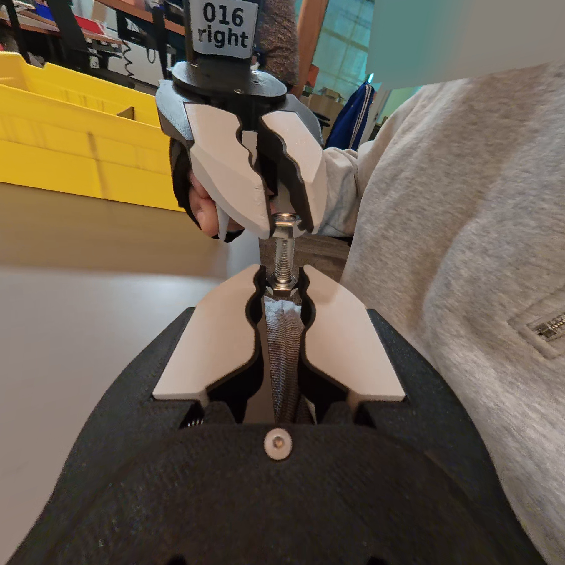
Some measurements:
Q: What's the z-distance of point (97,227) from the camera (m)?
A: Point (97,227) is at a depth of 0.266 m.
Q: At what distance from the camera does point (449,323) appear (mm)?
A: In this image, the depth of point (449,323) is roughly 167 mm.
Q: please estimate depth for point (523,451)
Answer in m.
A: Relative to the camera, point (523,451) sits at a depth of 0.115 m.
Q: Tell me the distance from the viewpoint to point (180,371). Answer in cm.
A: The distance from the camera to point (180,371) is 6.9 cm.
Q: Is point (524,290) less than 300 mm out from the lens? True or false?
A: True
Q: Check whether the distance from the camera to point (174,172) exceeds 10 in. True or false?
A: False
